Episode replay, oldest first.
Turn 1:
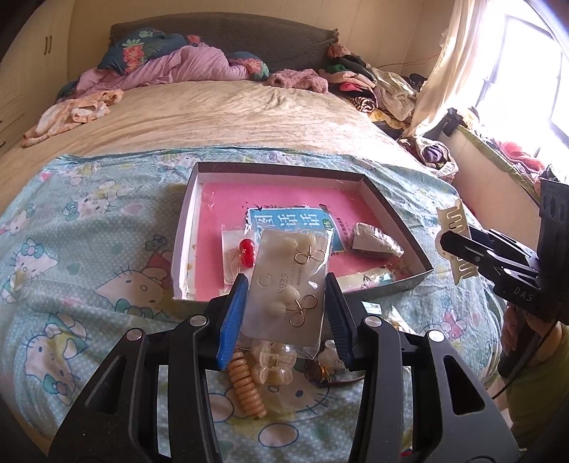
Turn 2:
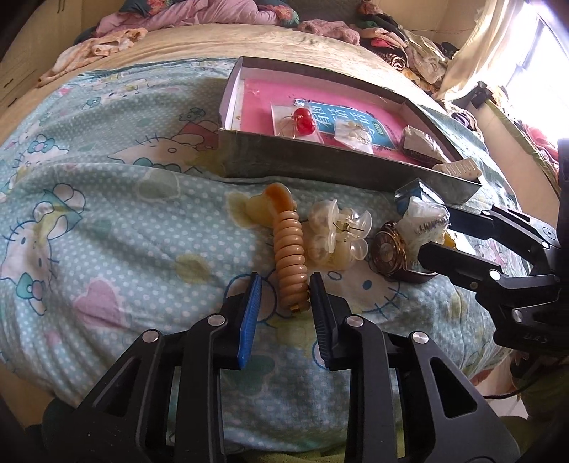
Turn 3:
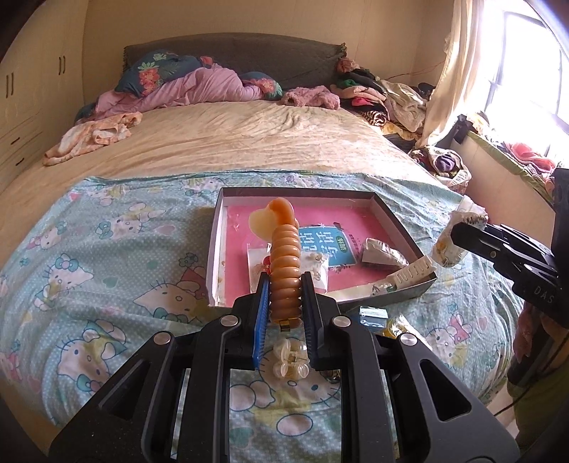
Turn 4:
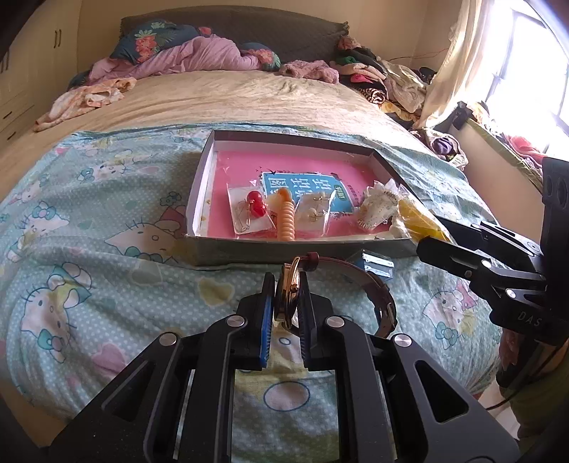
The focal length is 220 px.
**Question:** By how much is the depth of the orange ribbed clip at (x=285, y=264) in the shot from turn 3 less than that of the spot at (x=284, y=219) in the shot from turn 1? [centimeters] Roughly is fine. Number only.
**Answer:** 18

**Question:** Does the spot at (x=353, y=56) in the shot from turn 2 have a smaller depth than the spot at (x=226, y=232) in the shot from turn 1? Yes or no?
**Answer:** No.

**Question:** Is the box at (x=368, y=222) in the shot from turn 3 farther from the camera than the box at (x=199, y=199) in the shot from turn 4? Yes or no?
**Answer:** Yes.

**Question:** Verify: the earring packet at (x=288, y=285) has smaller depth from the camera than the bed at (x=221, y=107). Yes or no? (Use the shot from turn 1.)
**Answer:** Yes.

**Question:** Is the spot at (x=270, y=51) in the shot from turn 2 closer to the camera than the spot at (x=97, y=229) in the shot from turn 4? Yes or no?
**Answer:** No.

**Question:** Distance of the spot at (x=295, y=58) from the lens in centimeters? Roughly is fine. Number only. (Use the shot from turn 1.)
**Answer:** 152

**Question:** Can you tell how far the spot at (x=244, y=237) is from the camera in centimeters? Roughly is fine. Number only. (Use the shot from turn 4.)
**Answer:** 22

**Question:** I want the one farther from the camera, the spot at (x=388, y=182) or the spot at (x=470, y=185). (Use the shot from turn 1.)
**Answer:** spot at (x=470, y=185)

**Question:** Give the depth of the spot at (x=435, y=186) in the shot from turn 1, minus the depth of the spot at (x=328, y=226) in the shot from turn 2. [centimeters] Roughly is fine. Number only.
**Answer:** 41

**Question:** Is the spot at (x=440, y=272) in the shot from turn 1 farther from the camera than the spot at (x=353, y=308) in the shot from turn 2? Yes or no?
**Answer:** Yes.

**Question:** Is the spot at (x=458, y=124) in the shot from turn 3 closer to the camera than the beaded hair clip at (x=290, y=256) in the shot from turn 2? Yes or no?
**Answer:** No.

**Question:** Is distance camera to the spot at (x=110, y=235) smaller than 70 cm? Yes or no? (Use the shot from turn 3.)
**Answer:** Yes.

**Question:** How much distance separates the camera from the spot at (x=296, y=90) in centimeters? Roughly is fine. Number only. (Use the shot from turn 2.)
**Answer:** 27

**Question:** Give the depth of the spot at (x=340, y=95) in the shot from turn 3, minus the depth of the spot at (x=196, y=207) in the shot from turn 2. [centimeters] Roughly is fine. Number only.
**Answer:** 143

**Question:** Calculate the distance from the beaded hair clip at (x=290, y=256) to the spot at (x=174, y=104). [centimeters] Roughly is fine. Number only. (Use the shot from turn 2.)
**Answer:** 21

